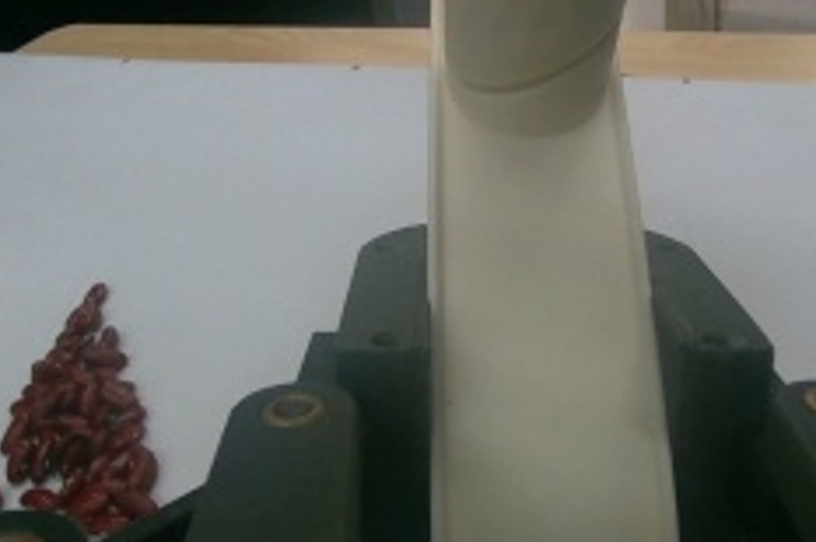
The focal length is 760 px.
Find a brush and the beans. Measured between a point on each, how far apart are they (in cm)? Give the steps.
Brush: pixel (537, 312), depth ~ 8.6 cm
Beans: pixel (75, 410), depth ~ 27.8 cm
Offset across the image ~ 15.6 cm
Depth offset = 27.8 - 8.6 = 19.2 cm
Total distance = sqrt(offset across the image**2 + depth offset**2) = sqrt(15.6**2 + 19.2**2) = 24.7 cm
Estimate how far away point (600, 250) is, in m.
0.090
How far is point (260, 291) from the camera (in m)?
0.320
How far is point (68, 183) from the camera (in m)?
0.422
